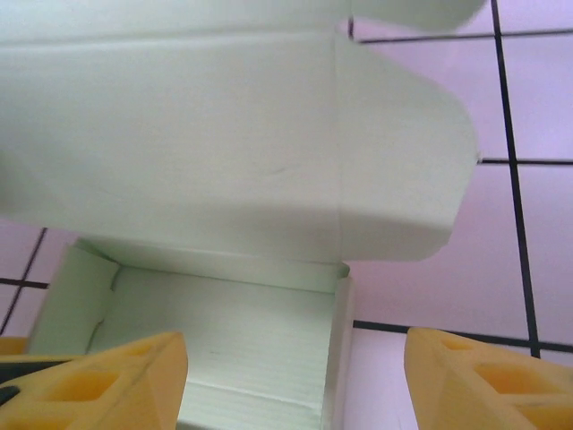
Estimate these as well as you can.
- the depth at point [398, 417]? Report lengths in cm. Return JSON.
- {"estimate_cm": 16.4}
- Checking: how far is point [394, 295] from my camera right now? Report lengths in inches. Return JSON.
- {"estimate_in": 7.3}
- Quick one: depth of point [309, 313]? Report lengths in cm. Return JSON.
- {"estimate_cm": 19.1}
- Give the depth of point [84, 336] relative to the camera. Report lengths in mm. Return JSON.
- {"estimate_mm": 200}
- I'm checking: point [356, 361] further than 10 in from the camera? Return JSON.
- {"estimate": false}
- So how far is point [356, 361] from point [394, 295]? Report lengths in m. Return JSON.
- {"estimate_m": 0.039}
